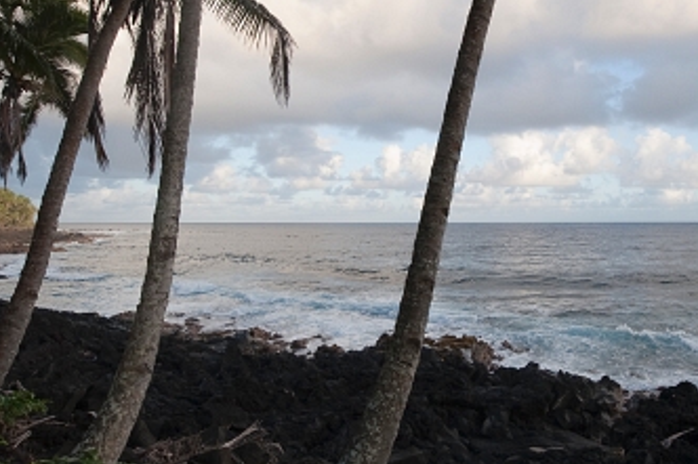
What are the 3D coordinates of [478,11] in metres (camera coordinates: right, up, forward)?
(0.99, 1.68, 5.27)

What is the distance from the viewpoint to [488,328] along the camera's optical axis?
2303cm

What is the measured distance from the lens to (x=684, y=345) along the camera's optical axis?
18795 millimetres

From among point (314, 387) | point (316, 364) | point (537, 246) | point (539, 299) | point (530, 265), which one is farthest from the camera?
point (537, 246)

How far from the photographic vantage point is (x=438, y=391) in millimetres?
12527

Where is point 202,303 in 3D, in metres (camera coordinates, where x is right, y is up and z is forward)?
(-5.81, -2.88, 31.31)

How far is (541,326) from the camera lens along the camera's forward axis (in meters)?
23.3

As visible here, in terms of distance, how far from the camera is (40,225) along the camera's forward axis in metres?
6.80

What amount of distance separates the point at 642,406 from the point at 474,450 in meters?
3.53

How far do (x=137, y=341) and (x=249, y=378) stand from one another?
7620 millimetres

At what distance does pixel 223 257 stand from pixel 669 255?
37.8 meters

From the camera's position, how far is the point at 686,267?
42.9 metres

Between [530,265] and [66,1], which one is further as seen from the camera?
[530,265]

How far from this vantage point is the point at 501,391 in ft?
41.4

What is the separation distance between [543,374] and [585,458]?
5.24m

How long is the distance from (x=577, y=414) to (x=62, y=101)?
11.6 m

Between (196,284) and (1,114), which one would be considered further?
(196,284)

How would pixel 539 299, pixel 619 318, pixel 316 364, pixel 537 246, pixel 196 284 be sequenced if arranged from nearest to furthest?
pixel 316 364 → pixel 619 318 → pixel 539 299 → pixel 196 284 → pixel 537 246

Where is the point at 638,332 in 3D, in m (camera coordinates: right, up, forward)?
(8.77, -3.08, 20.81)

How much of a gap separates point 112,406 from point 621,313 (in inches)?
891

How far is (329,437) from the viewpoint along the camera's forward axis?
32.6 feet

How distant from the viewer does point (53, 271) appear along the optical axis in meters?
49.0

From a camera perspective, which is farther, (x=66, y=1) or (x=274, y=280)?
(x=274, y=280)
